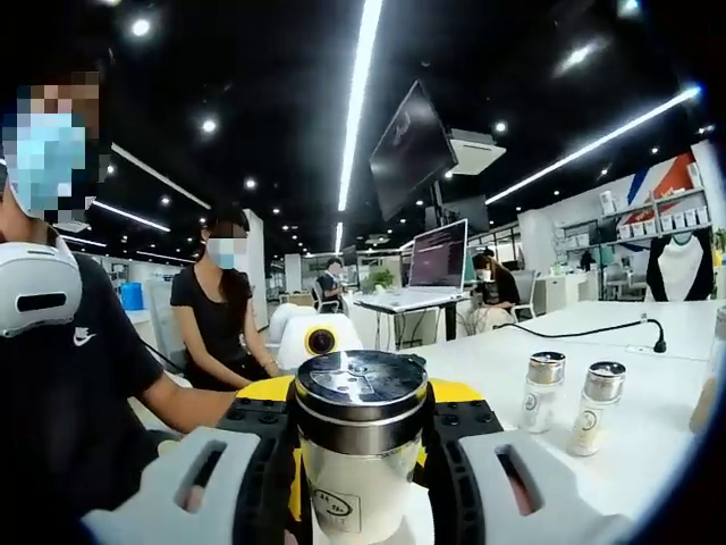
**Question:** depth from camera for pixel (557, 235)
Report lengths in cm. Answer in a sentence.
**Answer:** The camera sees pixel (557, 235) at a depth of 394 centimetres.

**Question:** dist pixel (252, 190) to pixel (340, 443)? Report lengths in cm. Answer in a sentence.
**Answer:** Measured point to point, pixel (252, 190) and pixel (340, 443) are 485 centimetres apart.

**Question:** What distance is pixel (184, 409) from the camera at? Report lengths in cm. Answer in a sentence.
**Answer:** The estimated depth of pixel (184, 409) from the camera is 24 centimetres.

